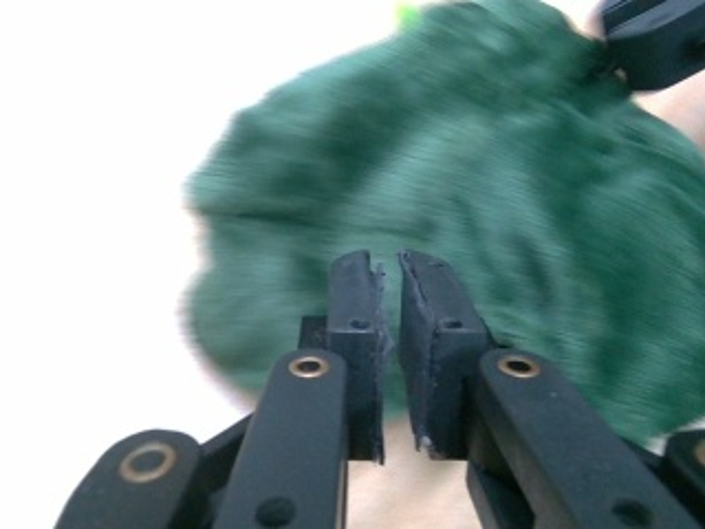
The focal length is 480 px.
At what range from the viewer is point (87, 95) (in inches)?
8.58

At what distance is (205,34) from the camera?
24.8 centimetres

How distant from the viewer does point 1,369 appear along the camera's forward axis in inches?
6.04

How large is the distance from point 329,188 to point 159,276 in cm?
8.2

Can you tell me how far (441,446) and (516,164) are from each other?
4.19 inches

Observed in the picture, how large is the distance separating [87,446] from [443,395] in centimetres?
12.5

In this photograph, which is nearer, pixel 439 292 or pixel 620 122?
pixel 439 292

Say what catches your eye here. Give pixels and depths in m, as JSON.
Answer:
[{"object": "blurred cloth", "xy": [551, 221], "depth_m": 0.142}]

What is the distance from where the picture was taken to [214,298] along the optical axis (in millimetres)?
127

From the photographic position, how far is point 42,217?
183mm

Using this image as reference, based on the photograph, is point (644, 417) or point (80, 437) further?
point (80, 437)

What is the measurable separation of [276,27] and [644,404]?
0.789 ft

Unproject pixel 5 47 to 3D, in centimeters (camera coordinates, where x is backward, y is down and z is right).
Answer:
(-22.9, -10.7, -17.2)

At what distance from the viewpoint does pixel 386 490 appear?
0.15 meters

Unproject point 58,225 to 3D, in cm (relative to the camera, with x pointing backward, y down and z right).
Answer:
(-18.2, -1.5, -11.5)

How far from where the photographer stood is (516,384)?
6.2 centimetres

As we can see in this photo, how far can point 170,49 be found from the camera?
0.24 metres

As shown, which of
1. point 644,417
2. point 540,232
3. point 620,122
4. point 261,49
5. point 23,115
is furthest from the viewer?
point 261,49
